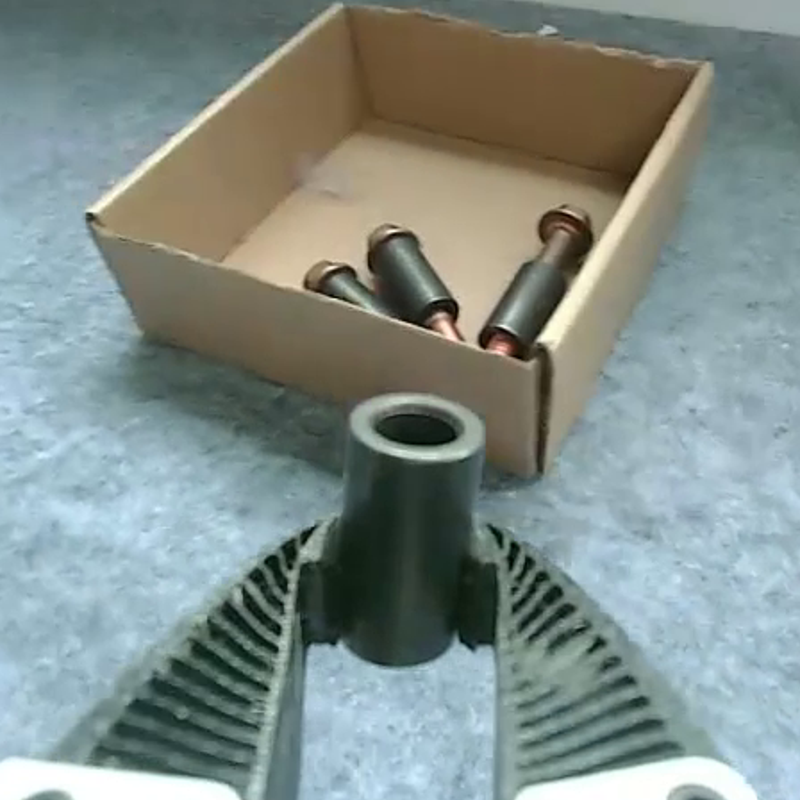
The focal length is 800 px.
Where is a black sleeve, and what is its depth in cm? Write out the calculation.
Pixel: (409, 518)
Opposite edges: (383, 664), (416, 393)
Size in pixels = sqrt((416 - 383)**2 + (664 - 393)**2) = 273 px
Actual size ~ 3.7 cm
Depth = focal length * actual size / size in pixels = 800 * 3.7 / 273 = 10.8 cm
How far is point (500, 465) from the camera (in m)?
0.23
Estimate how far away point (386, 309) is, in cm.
25.6
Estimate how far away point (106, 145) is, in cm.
36.4
